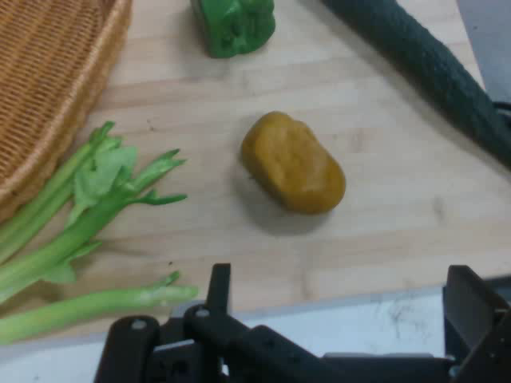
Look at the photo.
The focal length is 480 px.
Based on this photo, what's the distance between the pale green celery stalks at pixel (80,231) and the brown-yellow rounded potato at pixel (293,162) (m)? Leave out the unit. 0.165
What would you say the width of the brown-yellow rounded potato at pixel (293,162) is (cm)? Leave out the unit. 5.6
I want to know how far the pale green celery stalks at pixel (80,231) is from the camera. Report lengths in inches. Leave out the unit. 13.9
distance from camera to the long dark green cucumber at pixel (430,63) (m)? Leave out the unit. 0.416
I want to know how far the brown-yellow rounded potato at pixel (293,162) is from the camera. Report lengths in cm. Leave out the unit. 36.5
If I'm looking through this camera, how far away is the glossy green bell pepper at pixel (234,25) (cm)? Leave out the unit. 40.8
